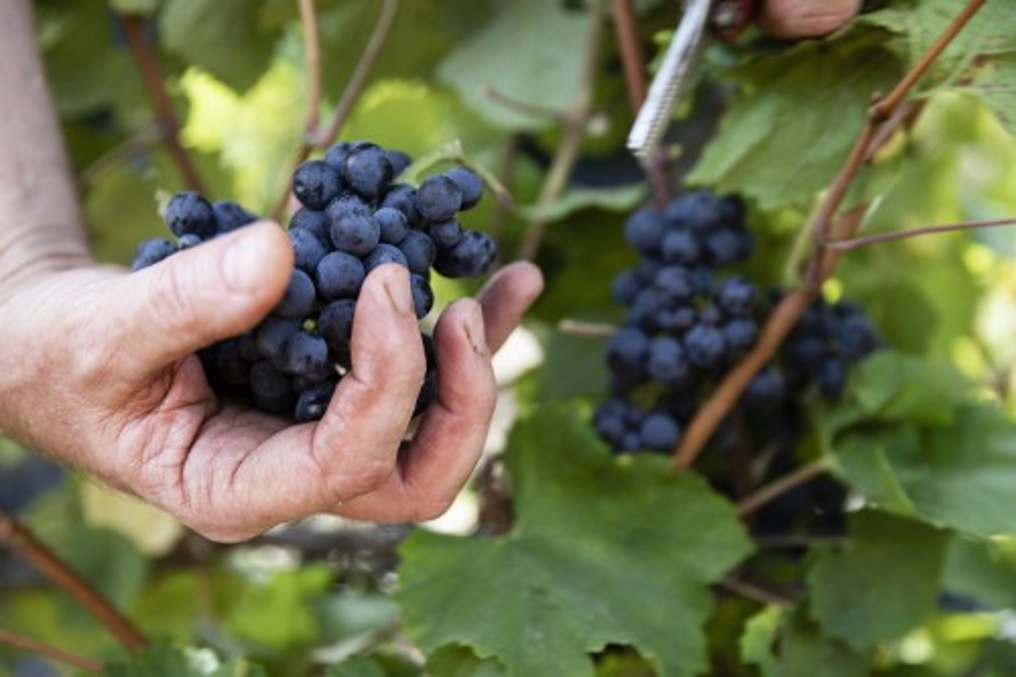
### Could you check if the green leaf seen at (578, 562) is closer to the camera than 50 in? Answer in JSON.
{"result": true}

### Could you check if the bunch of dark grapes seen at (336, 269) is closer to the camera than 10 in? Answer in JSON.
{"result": false}

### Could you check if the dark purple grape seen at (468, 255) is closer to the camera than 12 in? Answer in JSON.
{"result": false}

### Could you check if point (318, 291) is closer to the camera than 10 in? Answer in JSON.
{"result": false}

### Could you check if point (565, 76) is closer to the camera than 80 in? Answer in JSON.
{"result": true}

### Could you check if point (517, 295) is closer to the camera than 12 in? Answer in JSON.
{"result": false}

